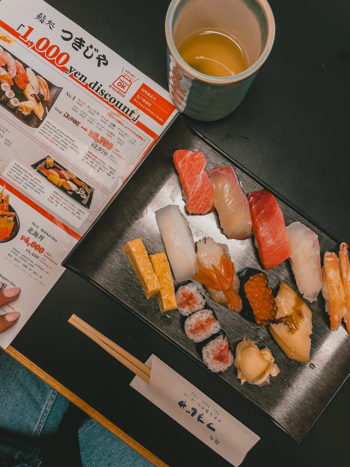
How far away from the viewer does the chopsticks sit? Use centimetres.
30.2
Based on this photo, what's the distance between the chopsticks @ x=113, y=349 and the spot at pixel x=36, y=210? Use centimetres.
15.4
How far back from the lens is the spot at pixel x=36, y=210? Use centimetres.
31.4
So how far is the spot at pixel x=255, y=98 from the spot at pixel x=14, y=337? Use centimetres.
33.4
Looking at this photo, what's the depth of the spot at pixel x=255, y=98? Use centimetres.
32.0
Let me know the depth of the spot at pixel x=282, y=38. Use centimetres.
32.2
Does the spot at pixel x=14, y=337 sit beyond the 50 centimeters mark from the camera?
No.
